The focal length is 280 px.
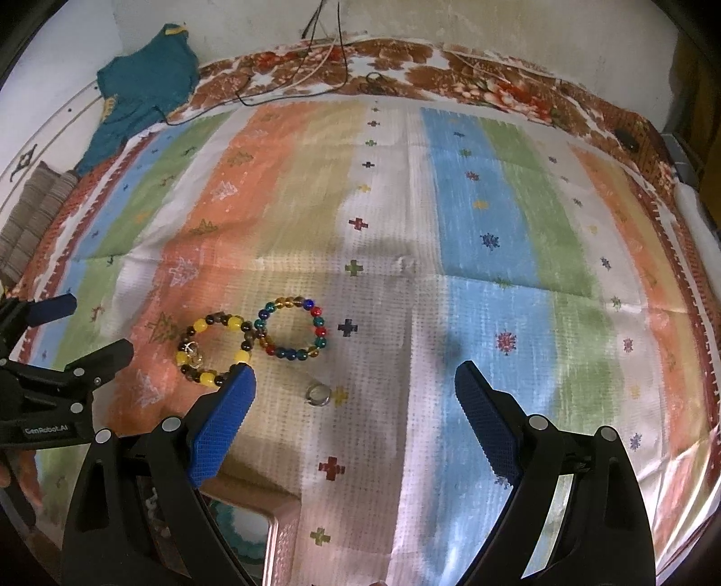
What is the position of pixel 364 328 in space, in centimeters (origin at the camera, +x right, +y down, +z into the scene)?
(0.4, 2.8, 22.8)

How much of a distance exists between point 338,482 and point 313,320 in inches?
5.28

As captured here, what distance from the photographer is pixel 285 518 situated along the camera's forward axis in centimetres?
12.6

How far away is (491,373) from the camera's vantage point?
20.7 cm

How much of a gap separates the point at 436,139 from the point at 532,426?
418 mm

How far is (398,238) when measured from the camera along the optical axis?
0.27m

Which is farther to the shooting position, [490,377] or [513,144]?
[513,144]

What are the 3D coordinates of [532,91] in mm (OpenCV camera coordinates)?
(447, -524, 463)

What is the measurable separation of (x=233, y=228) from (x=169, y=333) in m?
0.14

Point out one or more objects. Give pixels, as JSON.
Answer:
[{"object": "small metal ring", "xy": [318, 394]}, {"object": "yellow-and-brown bead bracelet", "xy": [215, 348]}, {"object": "teal garment", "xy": [139, 90]}, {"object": "metal tin", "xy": [277, 532]}, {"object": "multicolour bead bracelet", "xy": [292, 327]}]

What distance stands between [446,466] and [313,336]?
0.496 ft

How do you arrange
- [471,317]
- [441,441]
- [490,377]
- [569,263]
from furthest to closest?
[569,263]
[471,317]
[490,377]
[441,441]

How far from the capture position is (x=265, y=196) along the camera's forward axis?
312 mm

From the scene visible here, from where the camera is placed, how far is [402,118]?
0.40 meters

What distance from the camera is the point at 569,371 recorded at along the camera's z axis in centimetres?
20.2

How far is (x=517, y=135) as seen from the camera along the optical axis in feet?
1.31

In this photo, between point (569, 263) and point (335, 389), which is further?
point (569, 263)

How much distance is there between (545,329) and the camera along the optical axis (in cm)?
22.1
